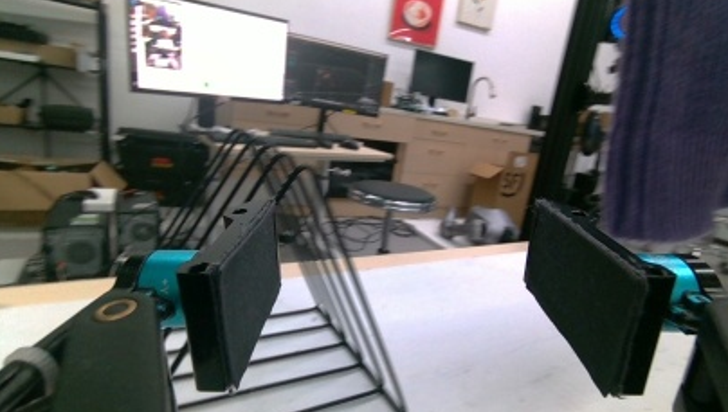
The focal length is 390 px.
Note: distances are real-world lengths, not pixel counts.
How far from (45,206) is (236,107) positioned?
3.782 ft

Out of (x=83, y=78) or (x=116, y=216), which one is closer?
(x=116, y=216)

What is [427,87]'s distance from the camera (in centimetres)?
342.9

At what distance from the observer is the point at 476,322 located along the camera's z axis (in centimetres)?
42.3

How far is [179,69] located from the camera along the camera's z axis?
5.012ft

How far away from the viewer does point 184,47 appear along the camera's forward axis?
4.985ft

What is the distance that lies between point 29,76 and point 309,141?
2.111m

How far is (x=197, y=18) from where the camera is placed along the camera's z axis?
59.76 inches

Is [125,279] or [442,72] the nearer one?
[125,279]

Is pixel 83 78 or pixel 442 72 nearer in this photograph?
pixel 83 78

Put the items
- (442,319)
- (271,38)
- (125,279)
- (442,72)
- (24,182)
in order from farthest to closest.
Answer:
(442,72)
(24,182)
(271,38)
(442,319)
(125,279)

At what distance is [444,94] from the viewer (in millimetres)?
3500

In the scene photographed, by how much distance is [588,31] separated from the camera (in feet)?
4.269

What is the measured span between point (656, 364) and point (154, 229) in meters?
1.624

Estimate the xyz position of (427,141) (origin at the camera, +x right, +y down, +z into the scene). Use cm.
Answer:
(51.6, -52.2, 315.2)

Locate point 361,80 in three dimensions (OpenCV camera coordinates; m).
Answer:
(-0.013, -0.649, 2.015)

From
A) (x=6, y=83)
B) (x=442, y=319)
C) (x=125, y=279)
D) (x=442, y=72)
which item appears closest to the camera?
(x=125, y=279)

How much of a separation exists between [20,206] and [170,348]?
232.5cm

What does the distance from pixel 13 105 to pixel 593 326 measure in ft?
11.168

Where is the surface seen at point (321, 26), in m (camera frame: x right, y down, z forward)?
(-0.323, -1.379, 2.988)

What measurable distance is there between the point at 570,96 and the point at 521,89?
271.0 centimetres

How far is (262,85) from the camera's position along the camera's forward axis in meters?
1.738

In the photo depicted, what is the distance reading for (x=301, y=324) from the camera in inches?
14.69
